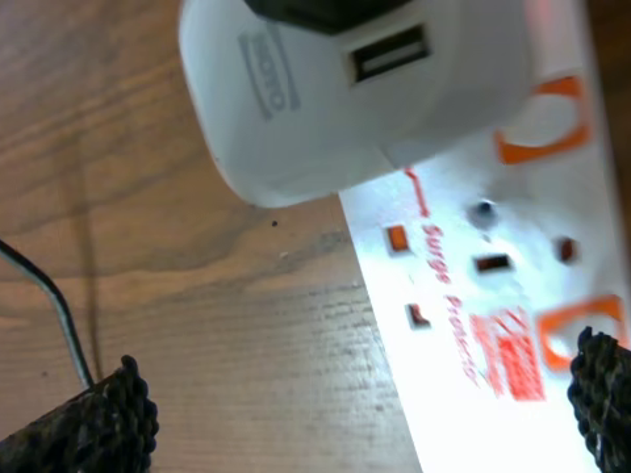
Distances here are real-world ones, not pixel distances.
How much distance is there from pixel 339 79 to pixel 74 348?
0.196 metres

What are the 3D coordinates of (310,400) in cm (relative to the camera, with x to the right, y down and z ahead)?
(-0.1, 6.6, 17.2)

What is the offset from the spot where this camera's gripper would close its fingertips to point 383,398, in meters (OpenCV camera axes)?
(0.019, 0.027, 0.064)

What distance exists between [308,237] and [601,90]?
9.8 cm

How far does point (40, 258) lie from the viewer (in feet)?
0.699

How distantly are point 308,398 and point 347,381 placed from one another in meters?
0.021

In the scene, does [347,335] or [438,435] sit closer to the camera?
[438,435]

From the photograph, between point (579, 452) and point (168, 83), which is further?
point (168, 83)

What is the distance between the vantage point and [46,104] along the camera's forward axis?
183 mm

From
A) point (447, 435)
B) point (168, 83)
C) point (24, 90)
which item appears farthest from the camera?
point (24, 90)

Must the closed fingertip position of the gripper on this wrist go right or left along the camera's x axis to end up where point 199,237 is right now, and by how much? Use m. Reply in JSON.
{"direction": "left", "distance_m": 0.052}

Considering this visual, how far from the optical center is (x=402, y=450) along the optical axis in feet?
0.529

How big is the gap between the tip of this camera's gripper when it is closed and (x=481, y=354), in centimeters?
4.0

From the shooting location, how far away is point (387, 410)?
0.159m

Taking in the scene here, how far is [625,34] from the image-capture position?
0.100 meters

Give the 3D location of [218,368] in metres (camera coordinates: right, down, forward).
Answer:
(-0.041, 0.057, 0.188)

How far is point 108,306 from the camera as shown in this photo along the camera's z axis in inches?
8.02

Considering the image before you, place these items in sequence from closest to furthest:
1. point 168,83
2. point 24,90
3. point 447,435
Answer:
point 447,435 < point 168,83 < point 24,90

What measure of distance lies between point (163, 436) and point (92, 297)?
7.7 cm

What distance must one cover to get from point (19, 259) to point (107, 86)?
7.6cm

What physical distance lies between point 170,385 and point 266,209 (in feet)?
0.343

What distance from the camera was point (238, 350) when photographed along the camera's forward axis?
0.180 m

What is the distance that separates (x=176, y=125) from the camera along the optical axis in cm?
16.0

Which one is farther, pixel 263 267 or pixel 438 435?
pixel 263 267

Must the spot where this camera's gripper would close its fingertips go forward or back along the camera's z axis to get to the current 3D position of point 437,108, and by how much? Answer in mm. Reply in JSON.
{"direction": "back", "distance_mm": 26}

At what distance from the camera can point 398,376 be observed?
0.122 m

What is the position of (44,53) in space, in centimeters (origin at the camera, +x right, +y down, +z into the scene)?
(-10.7, -7.3, 17.6)
